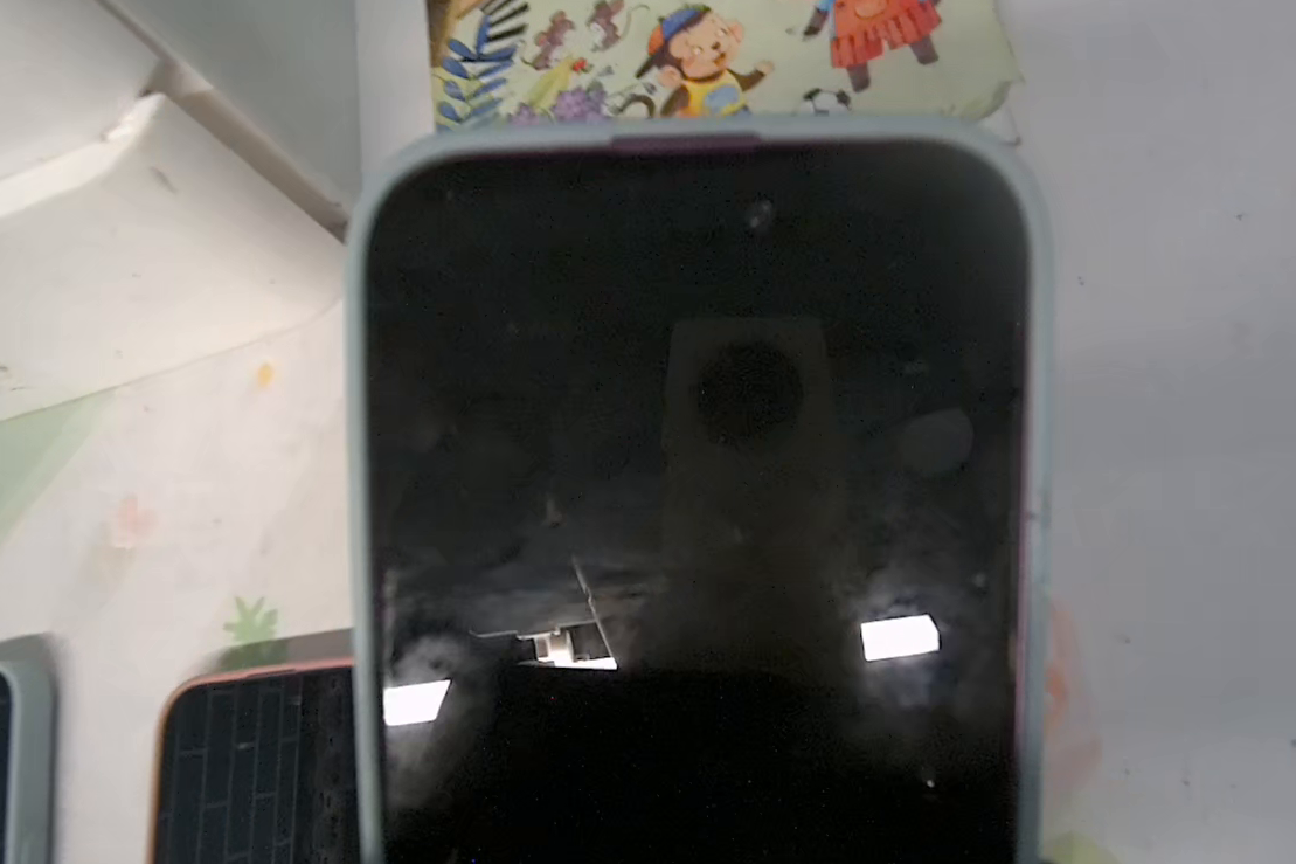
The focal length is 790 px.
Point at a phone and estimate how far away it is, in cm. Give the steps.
Location: (570, 665)
Edge pixels: (357, 623), (1027, 620)
Span in the image = sqrt((1027 - 357)**2 + (623 - 620)**2) = 670 px
Physical span ~ 7.2 cm
Depth = focal length * physical span / span in the image = 790 * 7.2 / 670 = 8.5 cm
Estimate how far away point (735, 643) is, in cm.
8.5
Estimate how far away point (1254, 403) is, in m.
0.187
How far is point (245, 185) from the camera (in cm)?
20.8
